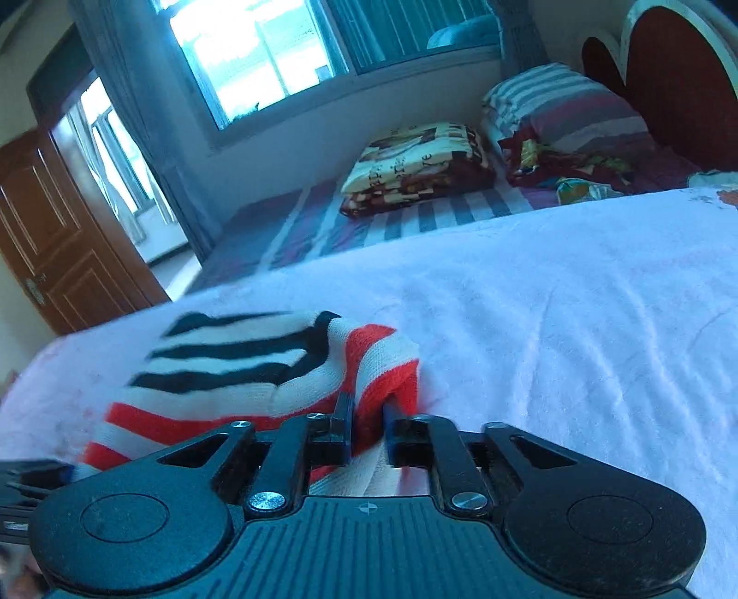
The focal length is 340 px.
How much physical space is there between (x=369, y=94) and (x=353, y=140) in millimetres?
252

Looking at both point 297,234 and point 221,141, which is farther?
point 221,141

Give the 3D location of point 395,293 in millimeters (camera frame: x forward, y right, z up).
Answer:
(246, 18, 18)

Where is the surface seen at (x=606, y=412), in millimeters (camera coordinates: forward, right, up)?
(127, 109, -43)

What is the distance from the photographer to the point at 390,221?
3.356ft

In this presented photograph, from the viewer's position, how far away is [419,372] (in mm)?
188

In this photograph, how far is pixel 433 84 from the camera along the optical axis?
53.03 inches

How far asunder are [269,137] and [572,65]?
5.286 feet

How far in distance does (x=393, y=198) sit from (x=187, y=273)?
2.65 metres

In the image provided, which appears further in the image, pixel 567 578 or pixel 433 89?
pixel 433 89

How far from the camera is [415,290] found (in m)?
0.24

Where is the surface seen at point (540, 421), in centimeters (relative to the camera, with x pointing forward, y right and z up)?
(14.0, 7.9, -4.8)

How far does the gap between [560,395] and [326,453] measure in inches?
4.65

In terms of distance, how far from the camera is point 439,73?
131.4 cm

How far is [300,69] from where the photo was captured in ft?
5.00

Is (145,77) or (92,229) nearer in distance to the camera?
(145,77)

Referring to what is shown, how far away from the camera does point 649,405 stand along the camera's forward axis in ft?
0.39

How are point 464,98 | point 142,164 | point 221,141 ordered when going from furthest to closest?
1. point 142,164
2. point 221,141
3. point 464,98

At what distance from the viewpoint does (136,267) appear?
7.307 feet

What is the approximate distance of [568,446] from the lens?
0.410 feet

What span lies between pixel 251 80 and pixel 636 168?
1.94m

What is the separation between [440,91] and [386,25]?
21.68 inches

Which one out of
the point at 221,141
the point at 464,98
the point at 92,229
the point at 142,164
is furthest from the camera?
the point at 142,164
